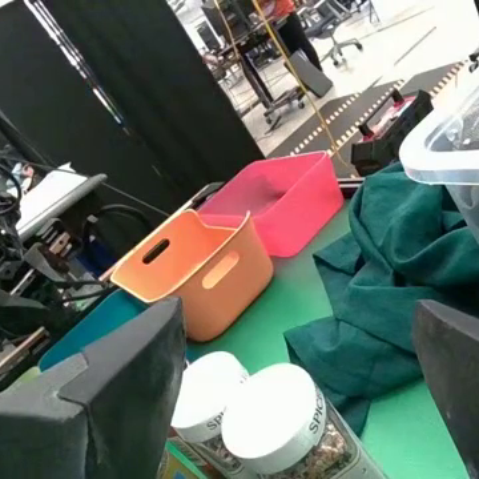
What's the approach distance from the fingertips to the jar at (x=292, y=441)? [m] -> Approx. 0.029 m.
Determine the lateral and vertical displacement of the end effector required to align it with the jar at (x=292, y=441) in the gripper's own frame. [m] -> 0.002 m to the right, 0.070 m down.
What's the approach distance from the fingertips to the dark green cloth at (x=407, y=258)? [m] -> Approx. 0.173 m.
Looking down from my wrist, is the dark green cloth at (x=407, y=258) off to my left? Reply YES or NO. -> NO
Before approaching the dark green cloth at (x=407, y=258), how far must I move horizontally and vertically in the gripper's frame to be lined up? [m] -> 0.090 m to the right, 0.057 m down.
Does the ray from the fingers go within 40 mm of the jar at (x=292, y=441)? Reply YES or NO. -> NO
